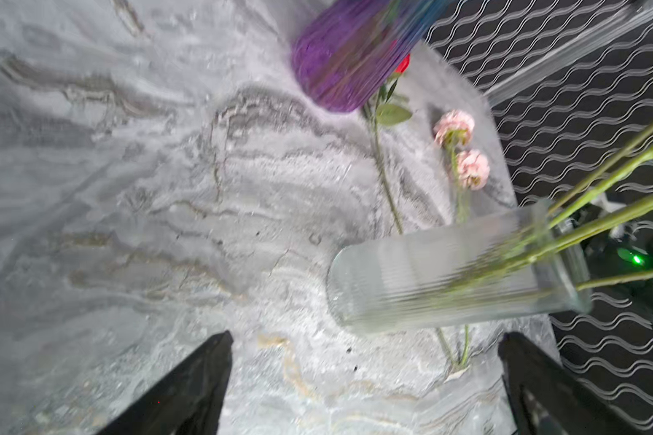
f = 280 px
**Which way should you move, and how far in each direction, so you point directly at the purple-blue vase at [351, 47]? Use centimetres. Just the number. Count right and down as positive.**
-1.3, -7.7

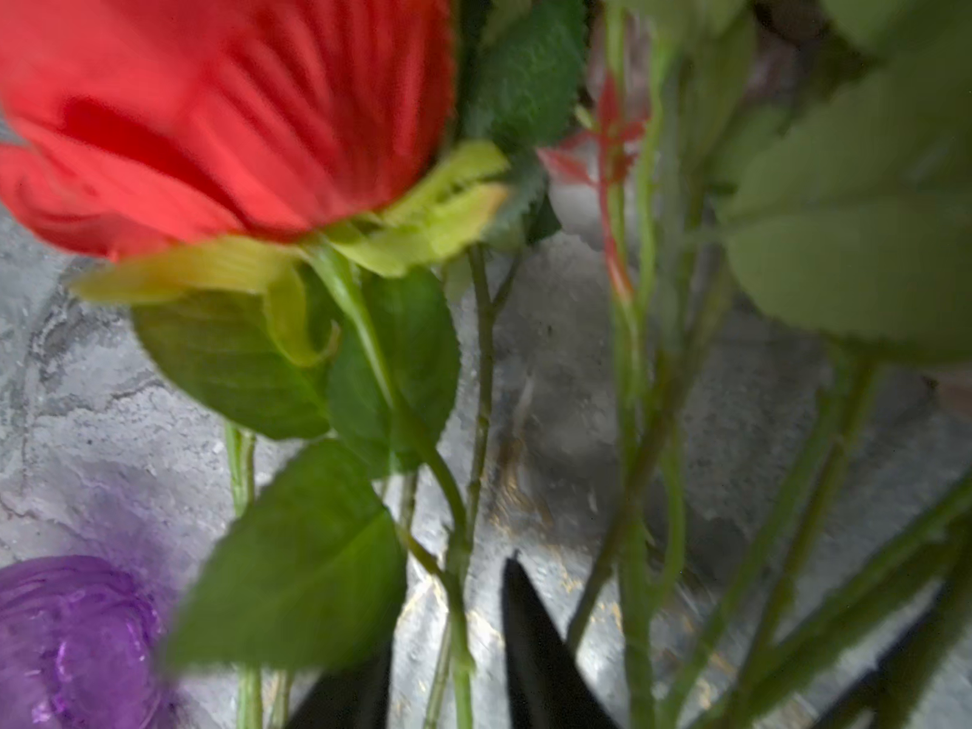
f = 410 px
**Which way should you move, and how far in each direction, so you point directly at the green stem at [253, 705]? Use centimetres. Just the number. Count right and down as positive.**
-6.4, 7.3

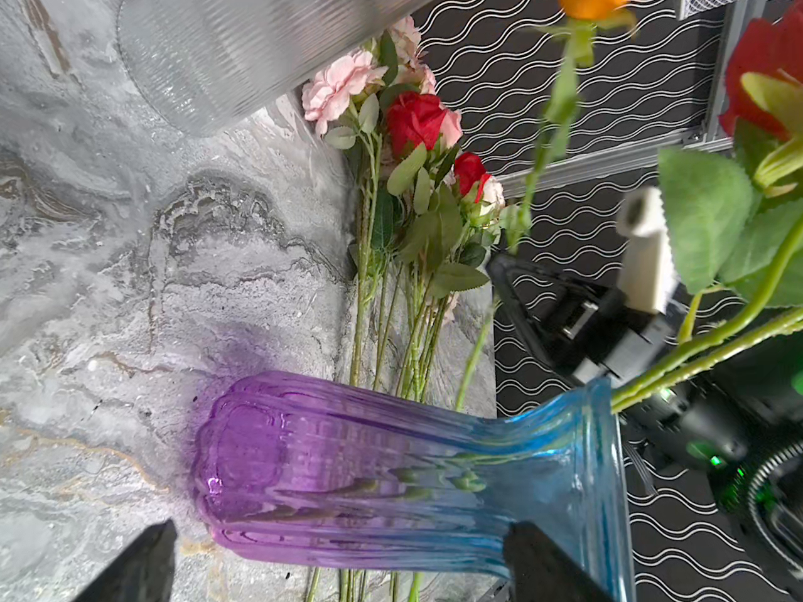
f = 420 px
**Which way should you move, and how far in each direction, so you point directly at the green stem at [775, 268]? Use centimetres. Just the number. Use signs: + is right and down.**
15.3, -2.9

